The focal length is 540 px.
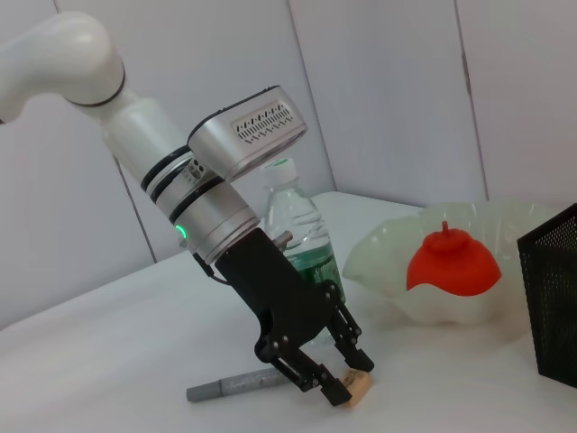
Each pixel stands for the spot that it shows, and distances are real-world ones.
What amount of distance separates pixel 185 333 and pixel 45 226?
13.99 inches

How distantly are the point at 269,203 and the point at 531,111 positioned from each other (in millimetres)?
303

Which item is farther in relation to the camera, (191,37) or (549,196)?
(191,37)

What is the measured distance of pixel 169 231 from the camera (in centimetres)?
93.1

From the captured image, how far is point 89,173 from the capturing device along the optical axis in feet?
2.81

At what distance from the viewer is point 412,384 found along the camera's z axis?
0.43m

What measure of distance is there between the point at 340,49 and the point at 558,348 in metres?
0.61

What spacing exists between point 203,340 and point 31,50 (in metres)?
0.34

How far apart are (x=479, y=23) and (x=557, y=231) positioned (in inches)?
11.91

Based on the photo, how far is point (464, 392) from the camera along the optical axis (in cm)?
41.0

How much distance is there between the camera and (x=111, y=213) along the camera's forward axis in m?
0.88

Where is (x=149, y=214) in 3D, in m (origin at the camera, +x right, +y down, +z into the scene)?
(-0.242, -0.005, 0.909)

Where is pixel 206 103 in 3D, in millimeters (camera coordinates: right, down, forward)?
(-149, -192, 920)

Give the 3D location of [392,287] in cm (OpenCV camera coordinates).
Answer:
(10.1, 7.2, 56.6)

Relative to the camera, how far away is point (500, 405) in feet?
1.27

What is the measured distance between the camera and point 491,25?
59.0 centimetres

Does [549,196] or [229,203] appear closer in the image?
[229,203]

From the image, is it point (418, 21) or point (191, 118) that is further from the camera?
point (191, 118)

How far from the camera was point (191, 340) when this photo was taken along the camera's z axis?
0.61 m

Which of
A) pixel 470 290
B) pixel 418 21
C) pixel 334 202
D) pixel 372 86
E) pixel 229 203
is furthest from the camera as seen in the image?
pixel 334 202

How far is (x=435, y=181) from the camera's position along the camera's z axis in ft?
2.54

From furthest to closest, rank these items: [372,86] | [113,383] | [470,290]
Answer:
1. [372,86]
2. [113,383]
3. [470,290]

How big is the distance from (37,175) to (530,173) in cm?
68.2
